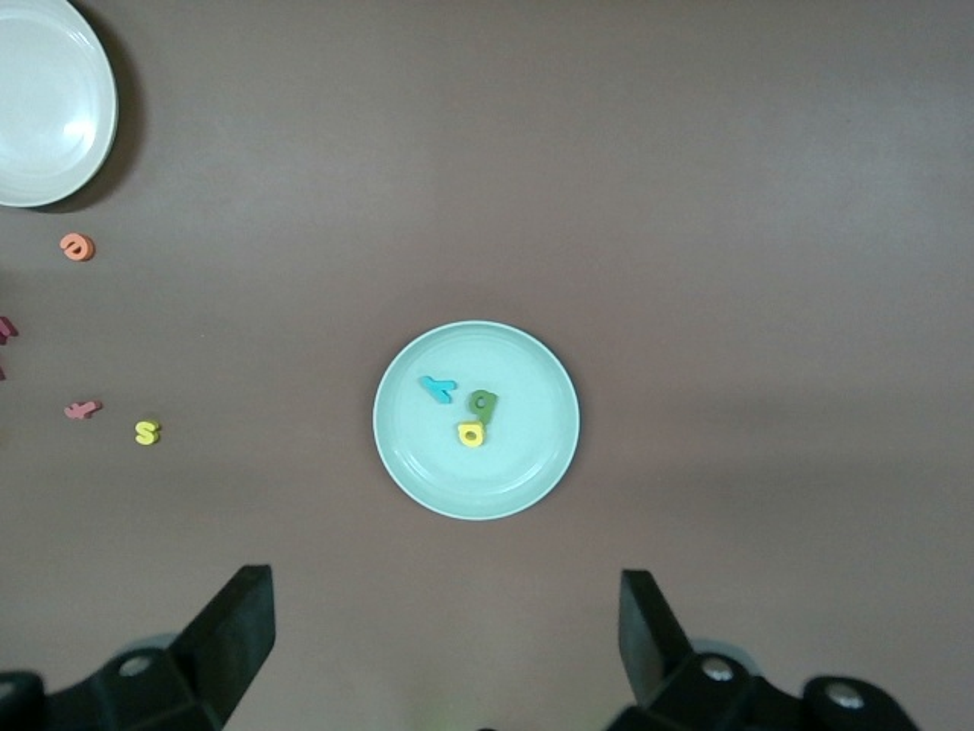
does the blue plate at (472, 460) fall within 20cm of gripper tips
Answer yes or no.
No.
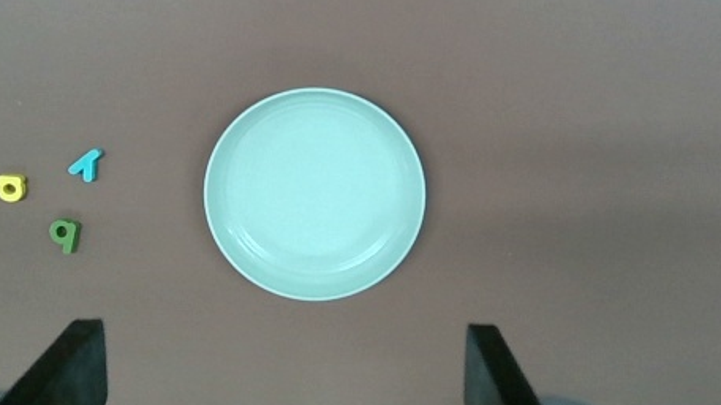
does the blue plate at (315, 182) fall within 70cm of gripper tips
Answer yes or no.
Yes.
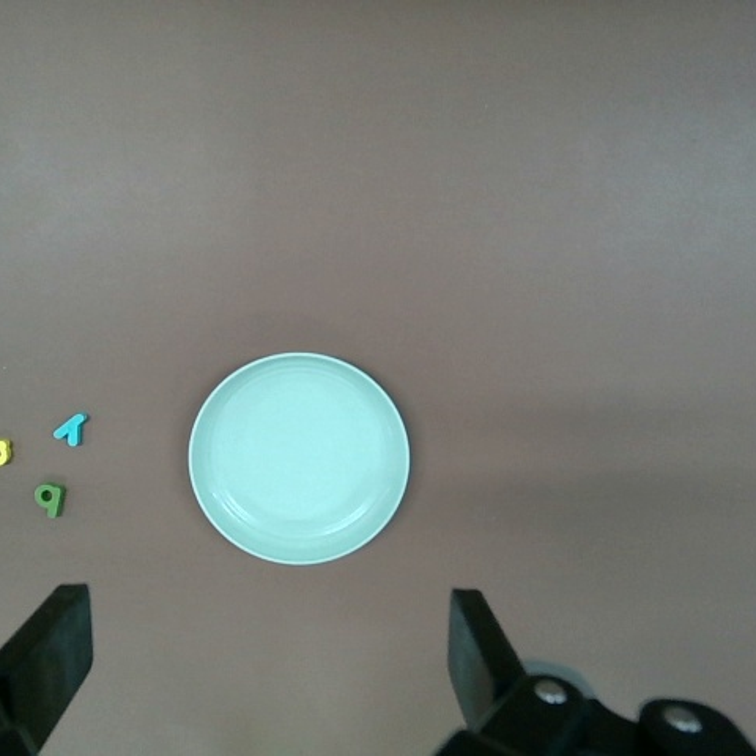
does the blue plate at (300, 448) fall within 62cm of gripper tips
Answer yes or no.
Yes.
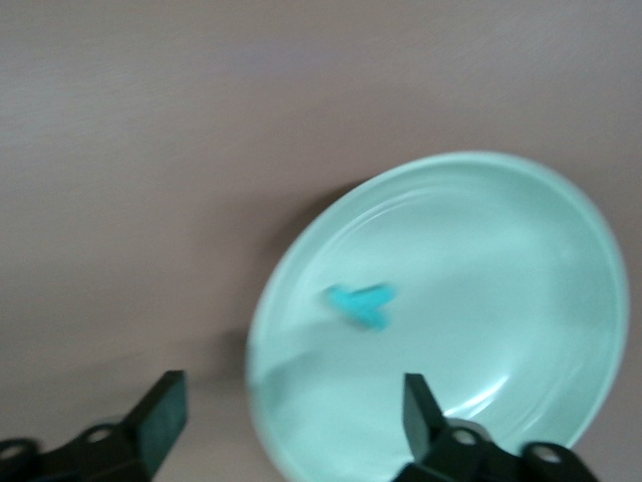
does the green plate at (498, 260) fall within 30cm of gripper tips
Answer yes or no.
Yes.
